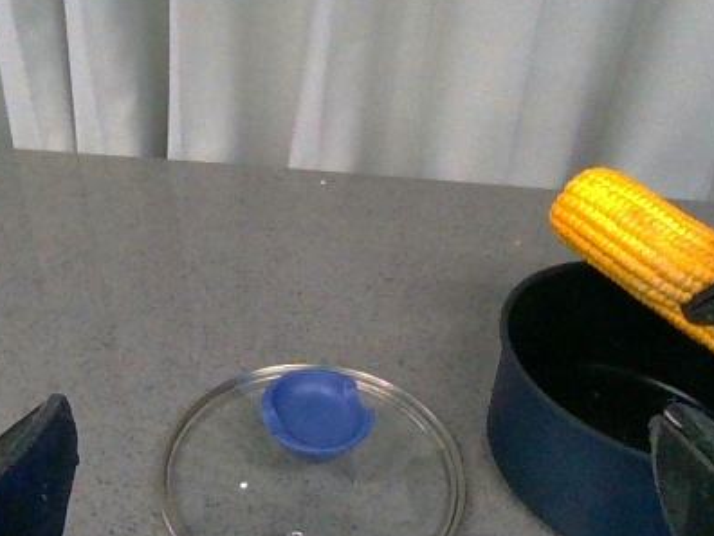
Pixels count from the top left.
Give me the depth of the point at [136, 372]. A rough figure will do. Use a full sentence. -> The distance from the camera to the point at [136, 372] is 46 centimetres.
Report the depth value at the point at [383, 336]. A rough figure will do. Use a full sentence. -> As far as I can tell, the point at [383, 336] is 52 centimetres from the camera.
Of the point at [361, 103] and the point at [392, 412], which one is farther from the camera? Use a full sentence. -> Of the pair the point at [392, 412] and the point at [361, 103], the one farther out is the point at [361, 103].
